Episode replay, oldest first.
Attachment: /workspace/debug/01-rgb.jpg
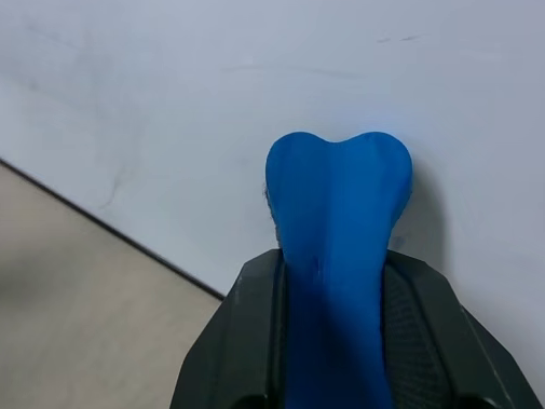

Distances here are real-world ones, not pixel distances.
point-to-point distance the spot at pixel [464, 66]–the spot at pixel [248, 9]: 5.5 cm
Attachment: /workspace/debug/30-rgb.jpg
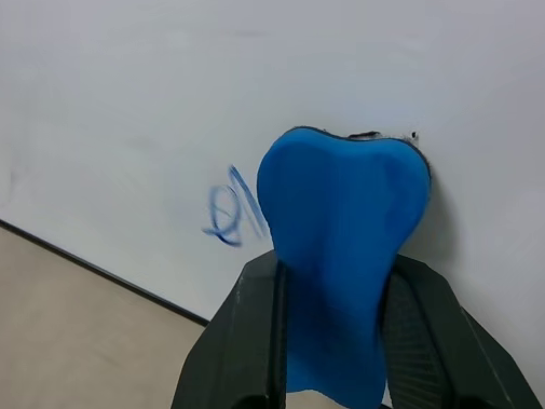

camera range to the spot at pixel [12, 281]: 15.8 cm
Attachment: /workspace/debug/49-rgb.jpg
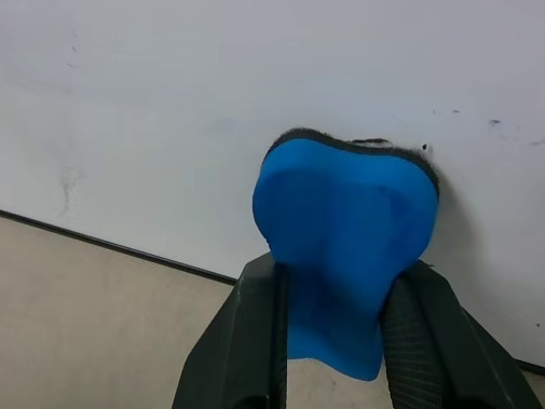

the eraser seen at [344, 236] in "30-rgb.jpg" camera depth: 8.2 cm
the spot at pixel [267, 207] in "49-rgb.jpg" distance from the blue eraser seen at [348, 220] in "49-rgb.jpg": 1.5 cm
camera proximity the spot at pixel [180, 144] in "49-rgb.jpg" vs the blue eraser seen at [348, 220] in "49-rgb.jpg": The blue eraser seen at [348, 220] in "49-rgb.jpg"
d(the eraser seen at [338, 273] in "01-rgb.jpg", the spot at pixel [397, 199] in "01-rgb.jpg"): 2.0 cm
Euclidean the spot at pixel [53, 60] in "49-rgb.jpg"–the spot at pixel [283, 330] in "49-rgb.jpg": 7.9 cm
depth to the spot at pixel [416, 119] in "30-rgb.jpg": 8.3 cm
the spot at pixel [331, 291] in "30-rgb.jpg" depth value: 8.8 cm
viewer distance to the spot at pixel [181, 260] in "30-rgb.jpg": 13.6 cm
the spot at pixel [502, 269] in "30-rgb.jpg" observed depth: 9.0 cm
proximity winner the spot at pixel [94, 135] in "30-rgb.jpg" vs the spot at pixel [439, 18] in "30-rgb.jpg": The spot at pixel [439, 18] in "30-rgb.jpg"
